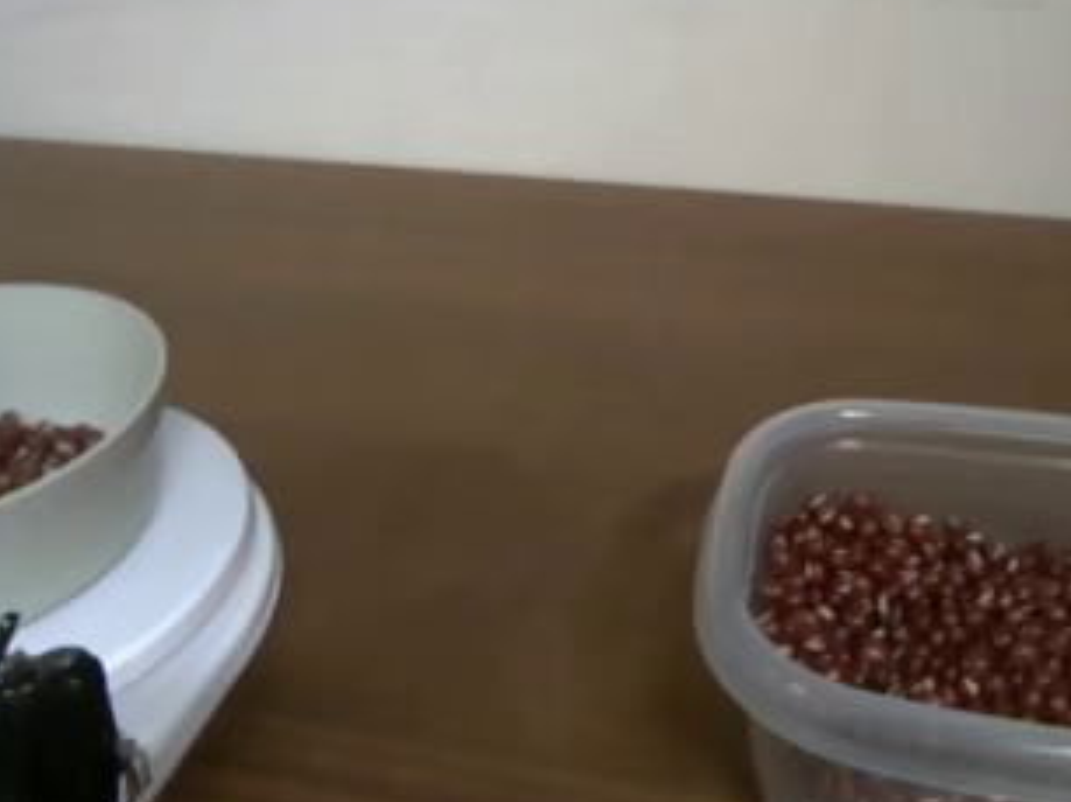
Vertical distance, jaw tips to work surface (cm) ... 17.5
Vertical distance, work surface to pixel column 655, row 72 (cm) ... 6.4
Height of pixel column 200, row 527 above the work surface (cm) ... 4.0
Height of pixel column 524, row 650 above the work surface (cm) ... 0.0
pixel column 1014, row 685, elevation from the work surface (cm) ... 4.7
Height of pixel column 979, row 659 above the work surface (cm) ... 4.8
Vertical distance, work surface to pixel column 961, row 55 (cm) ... 8.4
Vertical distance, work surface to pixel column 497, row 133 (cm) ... 2.4
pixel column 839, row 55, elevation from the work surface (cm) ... 8.0
